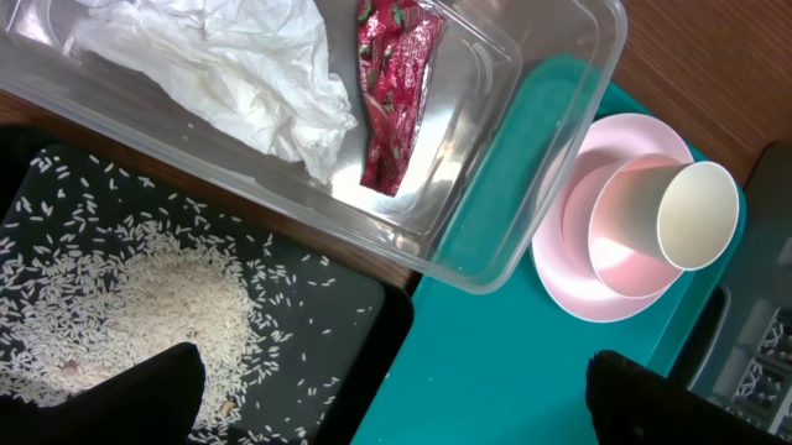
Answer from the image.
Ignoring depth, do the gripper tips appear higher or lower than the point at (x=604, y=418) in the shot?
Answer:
higher
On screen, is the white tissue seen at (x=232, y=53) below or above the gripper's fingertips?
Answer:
above
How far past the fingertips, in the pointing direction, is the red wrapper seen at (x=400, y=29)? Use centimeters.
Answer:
21.4
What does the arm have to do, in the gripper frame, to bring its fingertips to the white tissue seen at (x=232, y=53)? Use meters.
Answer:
left 0.097 / up 0.059 / forward 0.182
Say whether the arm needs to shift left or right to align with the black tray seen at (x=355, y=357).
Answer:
left
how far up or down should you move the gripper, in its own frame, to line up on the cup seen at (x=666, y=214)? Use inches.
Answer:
down 1.9
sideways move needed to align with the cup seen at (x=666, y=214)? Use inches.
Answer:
right 7.6
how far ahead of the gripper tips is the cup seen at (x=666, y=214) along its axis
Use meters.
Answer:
0.192
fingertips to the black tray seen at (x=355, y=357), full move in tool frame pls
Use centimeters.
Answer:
left 3.4 / down 16.8 / forward 17.3
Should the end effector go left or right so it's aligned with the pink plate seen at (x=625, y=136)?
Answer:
right
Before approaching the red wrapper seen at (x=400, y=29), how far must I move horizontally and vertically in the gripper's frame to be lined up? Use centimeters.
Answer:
right 0.1 / up 7.1
